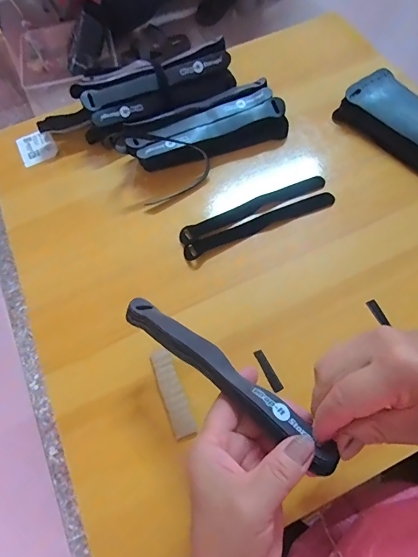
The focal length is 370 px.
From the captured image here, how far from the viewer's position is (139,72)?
48.4 cm

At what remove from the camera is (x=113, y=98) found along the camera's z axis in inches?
18.86

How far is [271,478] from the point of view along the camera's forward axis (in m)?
0.217

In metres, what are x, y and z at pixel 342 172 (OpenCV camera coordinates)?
(0.169, -0.135, 0.469)

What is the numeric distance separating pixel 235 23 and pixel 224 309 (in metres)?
1.604

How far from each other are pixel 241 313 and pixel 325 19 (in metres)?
0.436

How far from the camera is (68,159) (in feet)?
1.645

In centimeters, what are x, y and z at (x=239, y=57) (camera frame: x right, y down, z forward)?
(4.4, -32.2, 53.9)

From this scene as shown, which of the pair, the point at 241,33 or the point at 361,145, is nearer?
the point at 361,145

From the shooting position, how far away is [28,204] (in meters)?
0.456

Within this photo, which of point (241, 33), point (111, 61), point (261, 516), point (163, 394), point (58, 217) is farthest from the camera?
point (241, 33)

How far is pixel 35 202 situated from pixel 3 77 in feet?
4.625

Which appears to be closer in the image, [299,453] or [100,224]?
[299,453]

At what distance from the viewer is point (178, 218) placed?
457 mm

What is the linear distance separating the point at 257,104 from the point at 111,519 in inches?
19.08

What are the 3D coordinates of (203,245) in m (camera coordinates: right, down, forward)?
(-0.006, -0.039, 0.432)

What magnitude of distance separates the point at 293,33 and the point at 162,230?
1.143ft

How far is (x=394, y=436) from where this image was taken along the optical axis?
218 millimetres

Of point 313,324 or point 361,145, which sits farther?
point 361,145

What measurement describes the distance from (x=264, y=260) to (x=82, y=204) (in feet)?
0.779

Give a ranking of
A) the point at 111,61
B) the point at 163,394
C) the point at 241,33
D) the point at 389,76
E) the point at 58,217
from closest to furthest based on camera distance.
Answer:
the point at 163,394 → the point at 58,217 → the point at 389,76 → the point at 111,61 → the point at 241,33

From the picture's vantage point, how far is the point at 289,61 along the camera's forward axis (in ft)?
1.771

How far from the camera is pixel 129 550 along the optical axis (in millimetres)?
312
